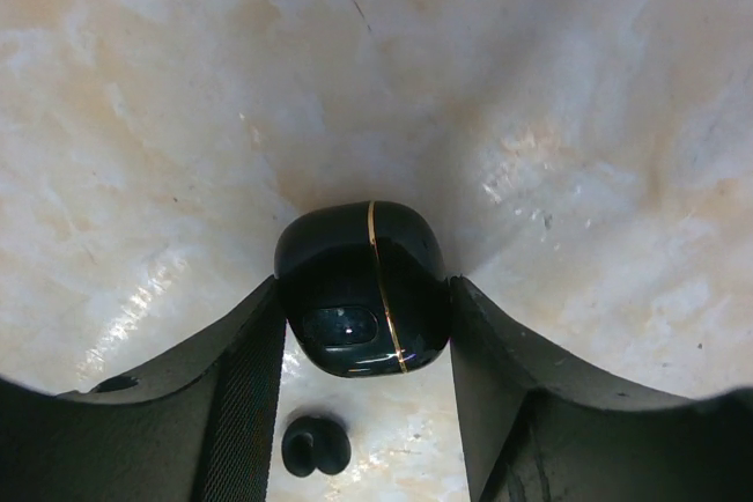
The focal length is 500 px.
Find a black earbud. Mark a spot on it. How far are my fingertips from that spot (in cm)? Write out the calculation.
Where the fingertips would meet: at (369, 289), depth ≈ 14.9 cm
Black earbud: at (316, 445), depth ≈ 17.9 cm
Ahead = object depth - fingertip depth = 17.9 - 14.9 = 3.0 cm
Right of the fingertips ≈ -1.9 cm
Down from the fingertips ≈ 6.0 cm
Distance = √(ahead² + right² + down²) = √(3.0² + (-1.9)² + 6.0²) = 7.0 cm
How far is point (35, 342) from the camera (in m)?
0.169
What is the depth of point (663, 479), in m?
0.045
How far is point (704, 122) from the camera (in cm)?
12.4
